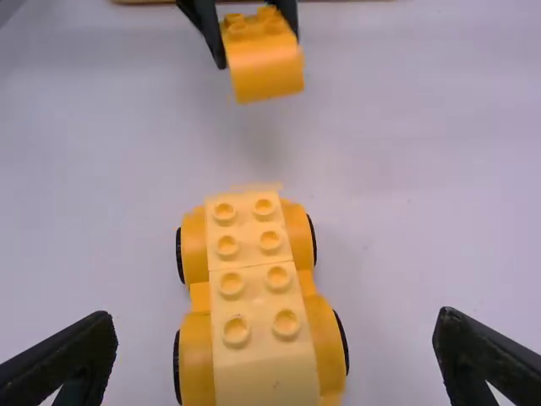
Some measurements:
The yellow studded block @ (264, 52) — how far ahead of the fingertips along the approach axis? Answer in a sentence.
The yellow studded block @ (264, 52) lies ahead of the gripper tips, along the gripper axis, by 8.9 cm.
